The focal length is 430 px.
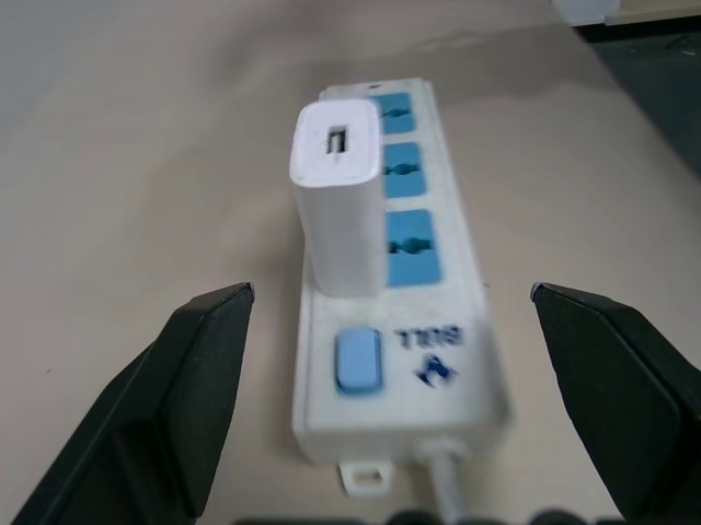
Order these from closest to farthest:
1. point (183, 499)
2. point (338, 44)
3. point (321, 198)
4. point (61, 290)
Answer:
point (183, 499), point (321, 198), point (61, 290), point (338, 44)

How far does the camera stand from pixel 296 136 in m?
0.116

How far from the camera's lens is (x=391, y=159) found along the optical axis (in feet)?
0.547

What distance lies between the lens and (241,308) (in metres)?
0.098

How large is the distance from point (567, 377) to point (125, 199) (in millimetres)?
209

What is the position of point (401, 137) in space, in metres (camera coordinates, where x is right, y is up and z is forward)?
(0.020, 0.052, 0.175)

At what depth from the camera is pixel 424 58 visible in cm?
27.3

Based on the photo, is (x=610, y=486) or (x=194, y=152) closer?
(x=610, y=486)

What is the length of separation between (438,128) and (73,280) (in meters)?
0.168

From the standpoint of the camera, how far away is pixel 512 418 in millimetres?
105

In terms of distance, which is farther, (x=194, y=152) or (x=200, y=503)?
(x=194, y=152)

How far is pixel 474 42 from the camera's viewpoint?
0.282 metres

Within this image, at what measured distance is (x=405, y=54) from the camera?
0.277 metres

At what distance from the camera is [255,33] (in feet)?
1.018

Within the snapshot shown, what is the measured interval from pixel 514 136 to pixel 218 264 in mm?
159

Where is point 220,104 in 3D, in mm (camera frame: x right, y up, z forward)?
(-78, 97, 258)

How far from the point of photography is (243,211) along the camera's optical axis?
20.3 centimetres

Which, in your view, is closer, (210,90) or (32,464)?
(32,464)

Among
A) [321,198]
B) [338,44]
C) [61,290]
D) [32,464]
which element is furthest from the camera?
[338,44]

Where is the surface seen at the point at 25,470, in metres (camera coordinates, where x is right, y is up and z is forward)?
(-0.105, -0.067, 0.137)

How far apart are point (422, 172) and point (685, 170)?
134mm

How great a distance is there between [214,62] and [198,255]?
16.8cm

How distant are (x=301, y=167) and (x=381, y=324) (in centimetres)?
4.9
